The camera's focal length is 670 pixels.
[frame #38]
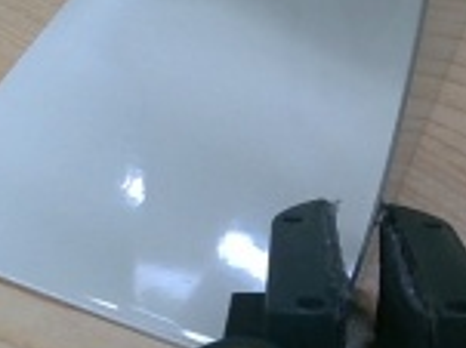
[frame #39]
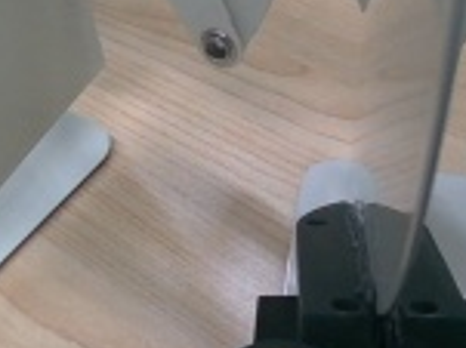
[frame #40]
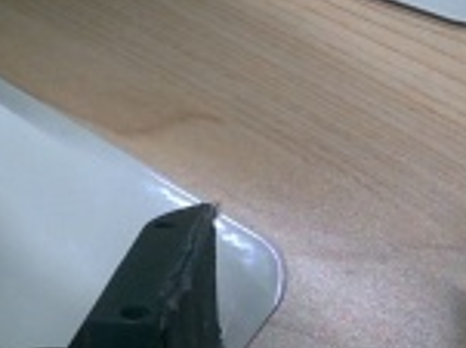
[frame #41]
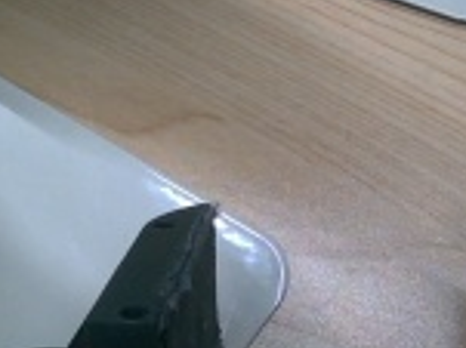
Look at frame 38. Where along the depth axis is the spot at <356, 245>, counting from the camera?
102 mm
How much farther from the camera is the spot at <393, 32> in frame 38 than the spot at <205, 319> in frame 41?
62 mm
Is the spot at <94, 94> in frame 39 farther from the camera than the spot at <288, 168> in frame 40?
yep
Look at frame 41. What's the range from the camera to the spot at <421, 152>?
127 mm
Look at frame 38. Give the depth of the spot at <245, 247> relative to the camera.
120 mm
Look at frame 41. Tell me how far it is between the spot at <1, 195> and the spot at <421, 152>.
79 mm
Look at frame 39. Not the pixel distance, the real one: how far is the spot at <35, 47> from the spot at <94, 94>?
39 mm
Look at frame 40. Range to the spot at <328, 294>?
111 mm
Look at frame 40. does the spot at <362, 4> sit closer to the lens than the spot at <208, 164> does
nope
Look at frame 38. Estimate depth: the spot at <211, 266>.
119 mm
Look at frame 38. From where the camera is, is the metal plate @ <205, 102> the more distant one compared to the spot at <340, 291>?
yep
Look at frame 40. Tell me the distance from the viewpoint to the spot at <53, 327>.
113 mm
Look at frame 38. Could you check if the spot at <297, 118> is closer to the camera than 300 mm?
yep
